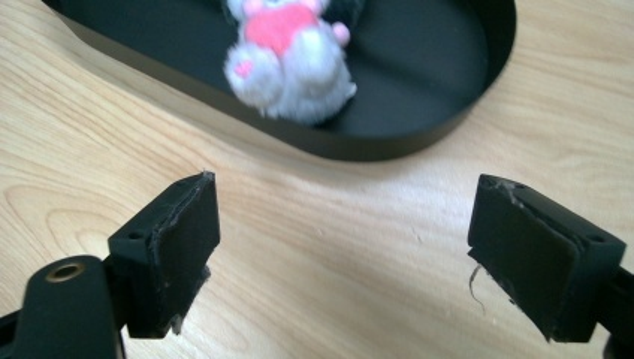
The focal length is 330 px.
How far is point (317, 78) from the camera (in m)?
0.13
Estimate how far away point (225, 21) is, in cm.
20.4
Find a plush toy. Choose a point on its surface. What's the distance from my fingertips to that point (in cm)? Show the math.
Where the fingertips would meet: pixel (342, 198), depth ≈ 11.2 cm
Plush toy: pixel (287, 74), depth ≈ 13.4 cm
Ahead = object depth - fingertip depth = 13.4 - 11.2 = 2.2 cm
Right of the fingertips ≈ -2.1 cm
Down from the fingertips ≈ -5.0 cm
Straight-line distance = √(ahead² + right² + down²) = √(2.2² + (-2.1)² + (-5.0)²) = 5.9 cm
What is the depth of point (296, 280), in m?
0.15
